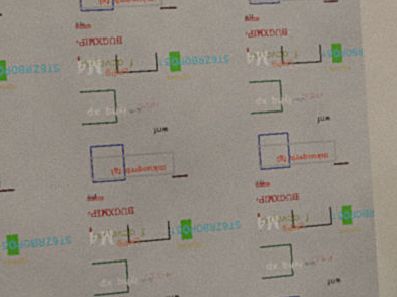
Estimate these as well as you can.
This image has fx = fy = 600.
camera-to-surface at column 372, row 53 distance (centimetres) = 25.2
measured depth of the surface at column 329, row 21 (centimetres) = 24.9
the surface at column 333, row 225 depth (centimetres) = 25.2
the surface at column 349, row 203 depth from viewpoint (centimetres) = 25.2
